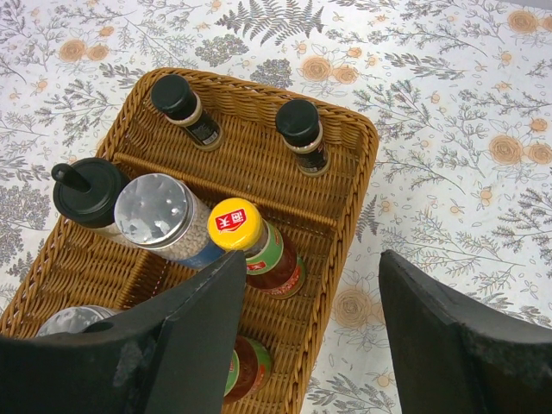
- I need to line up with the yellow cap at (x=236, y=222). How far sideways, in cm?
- left by 4.5 cm
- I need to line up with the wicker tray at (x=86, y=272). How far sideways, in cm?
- left by 25.4 cm
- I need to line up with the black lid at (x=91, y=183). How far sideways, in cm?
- left by 19.6 cm
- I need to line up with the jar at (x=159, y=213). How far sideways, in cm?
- left by 11.2 cm
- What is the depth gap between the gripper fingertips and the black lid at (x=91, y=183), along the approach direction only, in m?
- 0.149 m
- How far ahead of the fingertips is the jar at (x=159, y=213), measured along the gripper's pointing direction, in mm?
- 94 mm
